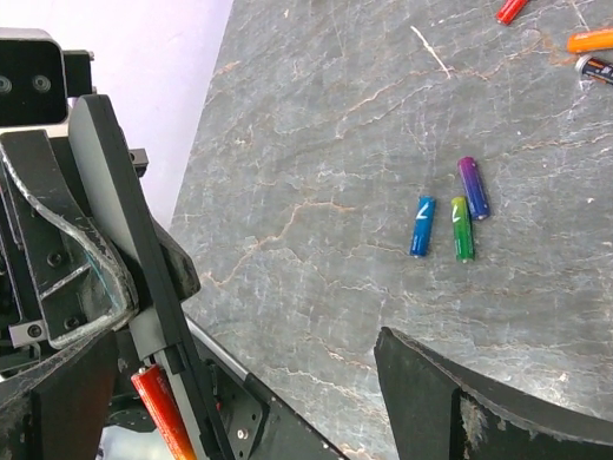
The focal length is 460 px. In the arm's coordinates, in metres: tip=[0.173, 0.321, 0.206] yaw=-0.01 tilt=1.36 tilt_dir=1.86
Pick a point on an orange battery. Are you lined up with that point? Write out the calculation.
Orange battery: at (152, 383)
Going straight down, the gripper lands at: (526, 377)
Error right in the picture ≈ -0.032 m
Error up in the picture ≈ -0.011 m
Picture right, in the arm's axes = (cos(yaw), sin(yaw)) = (cos(-0.01), sin(-0.01)) = (1.000, -0.010)
Picture up, in the arm's axes = (-sin(yaw), cos(yaw)) = (0.010, 1.000)
Move = error right * picture right + error up * picture up = -0.032 * (1.000, -0.010) + (-0.011) * (0.010, 1.000) = (-0.032, -0.011) m
New position = tip + move = (0.173, 0.321) + (-0.032, -0.011) = (0.141, 0.310) m
Length of the move = sqrt((-0.032)^2 + (-0.011)^2) = 0.034 m
Lined up (within 0.02 m)? 0.034 >= 0.02, so no
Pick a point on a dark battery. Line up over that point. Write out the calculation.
Dark battery: at (602, 71)
Going straight down, the gripper lands at: (526, 377)
Error right in the picture ≈ 0.075 m
Error up in the picture ≈ 0.153 m
Picture right, in the arm's axes = (cos(yaw), sin(yaw)) = (cos(-0.01), sin(-0.01)) = (1.000, -0.010)
Picture up, in the arm's axes = (-sin(yaw), cos(yaw)) = (0.010, 1.000)
Move = error right * picture right + error up * picture up = 0.075 * (1.000, -0.010) + 0.153 * (0.010, 1.000) = (0.077, 0.152) m
New position = tip + move = (0.173, 0.321) + (0.077, 0.152) = (0.250, 0.473) m
Length of the move = sqrt(0.077^2 + 0.152^2) = 0.170 m
Lined up to begin with (within 0.02 m)? 0.170 >= 0.02, so no
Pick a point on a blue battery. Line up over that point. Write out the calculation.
Blue battery: at (424, 217)
Going straight down, the gripper lands at: (526, 377)
Error right in the picture ≈ -0.041 m
Error up in the picture ≈ 0.115 m
Picture right, in the arm's axes = (cos(yaw), sin(yaw)) = (cos(-0.01), sin(-0.01)) = (1.000, -0.010)
Picture up, in the arm's axes = (-sin(yaw), cos(yaw)) = (0.010, 1.000)
Move = error right * picture right + error up * picture up = -0.041 * (1.000, -0.010) + 0.115 * (0.010, 1.000) = (-0.040, 0.115) m
New position = tip + move = (0.173, 0.321) + (-0.040, 0.115) = (0.133, 0.436) m
Length of the move = sqrt((-0.040)^2 + 0.115^2) = 0.122 m
Lined up to begin with (within 0.02 m)? 0.122 >= 0.02, so no
